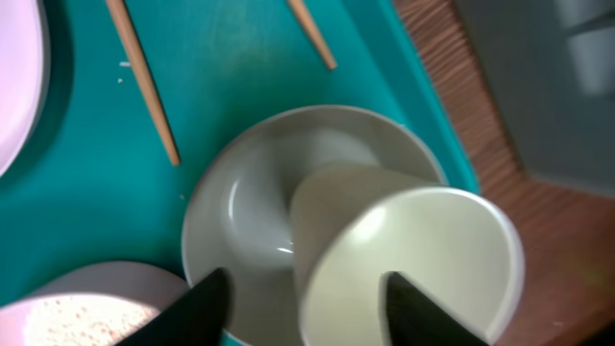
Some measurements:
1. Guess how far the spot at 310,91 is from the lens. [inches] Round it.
7 inches
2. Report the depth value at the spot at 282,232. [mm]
176 millimetres
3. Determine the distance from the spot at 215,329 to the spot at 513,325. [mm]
249 millimetres
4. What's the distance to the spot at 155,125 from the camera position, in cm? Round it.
16 centimetres
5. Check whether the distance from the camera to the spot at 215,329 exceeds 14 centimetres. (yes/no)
no
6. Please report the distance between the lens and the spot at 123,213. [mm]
164 millimetres
